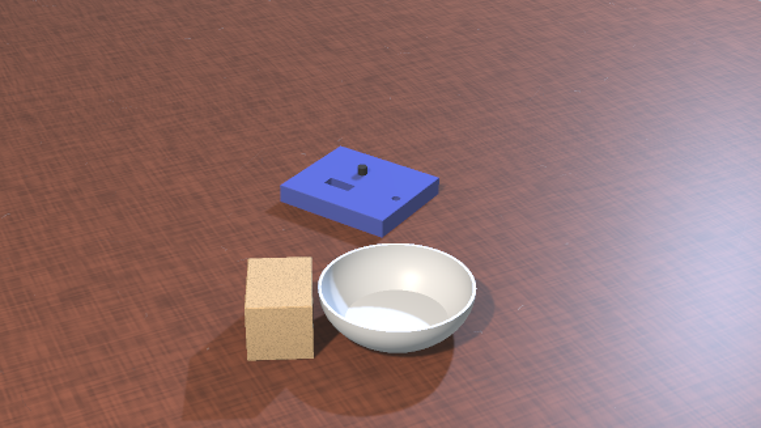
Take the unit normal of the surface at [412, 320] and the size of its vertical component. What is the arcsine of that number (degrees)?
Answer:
90
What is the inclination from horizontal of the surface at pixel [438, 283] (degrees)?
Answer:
52
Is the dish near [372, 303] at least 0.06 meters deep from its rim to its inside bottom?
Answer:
No
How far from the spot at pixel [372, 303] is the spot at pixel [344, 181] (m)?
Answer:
0.19
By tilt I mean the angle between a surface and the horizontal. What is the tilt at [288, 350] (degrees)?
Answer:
90
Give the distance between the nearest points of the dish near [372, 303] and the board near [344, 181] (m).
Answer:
0.07
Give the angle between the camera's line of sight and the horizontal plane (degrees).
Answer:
31
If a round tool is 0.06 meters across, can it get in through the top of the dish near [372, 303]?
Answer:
Yes
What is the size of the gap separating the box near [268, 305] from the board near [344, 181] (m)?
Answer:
0.13
